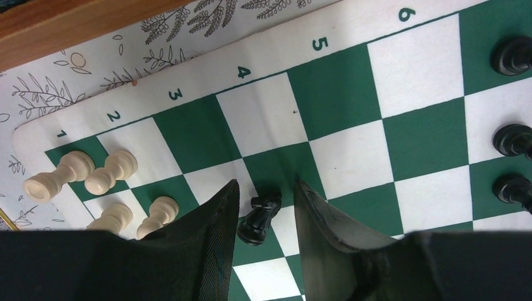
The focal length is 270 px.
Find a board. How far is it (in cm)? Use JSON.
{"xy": [357, 101], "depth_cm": 12.9}
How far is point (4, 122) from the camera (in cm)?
15.4
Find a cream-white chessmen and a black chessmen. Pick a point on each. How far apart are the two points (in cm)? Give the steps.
Cream-white chessmen: at (43, 185), depth ≈ 13.0 cm
Black chessmen: at (251, 228), depth ≈ 14.6 cm
Difference across the image ≈ 10.3 cm
Depth difference = 14.6 - 13.0 = 1.6 cm
Distance = sqrt(difference across the image^2 + depth difference^2) = sqrt(10.3^2 + 1.6^2) = 10.4 cm
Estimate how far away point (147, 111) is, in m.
0.14
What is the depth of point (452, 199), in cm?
14.6
